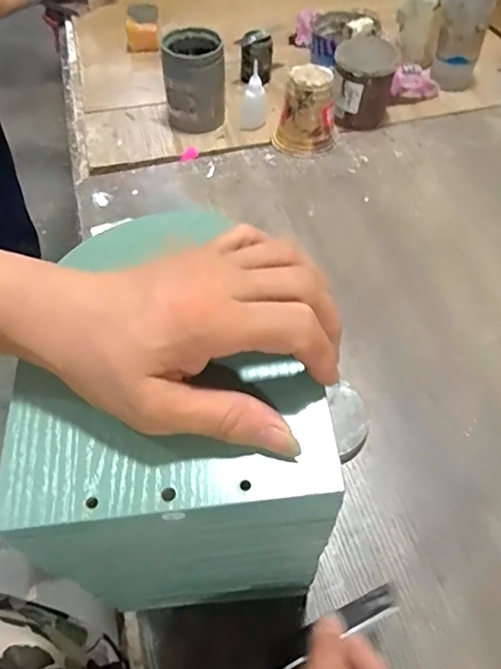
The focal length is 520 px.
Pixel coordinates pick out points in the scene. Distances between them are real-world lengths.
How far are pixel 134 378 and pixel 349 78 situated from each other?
65.1 cm

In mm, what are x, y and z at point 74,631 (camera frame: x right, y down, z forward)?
(-154, 258, 454)

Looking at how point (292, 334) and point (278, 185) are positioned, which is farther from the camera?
point (278, 185)

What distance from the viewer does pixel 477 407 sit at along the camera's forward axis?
50.7 cm

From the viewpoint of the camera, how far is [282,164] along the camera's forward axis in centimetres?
71.5

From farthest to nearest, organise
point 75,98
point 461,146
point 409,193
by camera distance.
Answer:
point 75,98
point 461,146
point 409,193

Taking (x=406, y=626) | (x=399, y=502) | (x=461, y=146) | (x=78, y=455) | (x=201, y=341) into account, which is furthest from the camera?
(x=461, y=146)

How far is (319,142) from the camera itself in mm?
719

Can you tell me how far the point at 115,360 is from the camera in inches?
8.10

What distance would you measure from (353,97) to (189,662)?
0.700 metres

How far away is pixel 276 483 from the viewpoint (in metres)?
0.219

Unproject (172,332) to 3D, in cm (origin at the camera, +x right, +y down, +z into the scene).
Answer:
(-3.1, -0.1, 20.7)

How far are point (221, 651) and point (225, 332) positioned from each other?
0.300 meters

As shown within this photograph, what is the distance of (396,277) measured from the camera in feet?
1.938

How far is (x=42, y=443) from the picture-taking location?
0.231 meters

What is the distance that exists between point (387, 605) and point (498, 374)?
0.276 metres

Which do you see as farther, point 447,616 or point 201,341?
point 447,616

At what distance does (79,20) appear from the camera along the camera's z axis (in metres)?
0.969

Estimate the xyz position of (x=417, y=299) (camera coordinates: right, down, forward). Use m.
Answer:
(0.185, -0.039, 0.575)

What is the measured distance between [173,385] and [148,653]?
0.948ft

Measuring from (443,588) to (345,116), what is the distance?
616 millimetres

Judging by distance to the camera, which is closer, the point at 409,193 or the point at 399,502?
the point at 399,502

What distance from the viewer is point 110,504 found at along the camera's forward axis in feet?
0.706
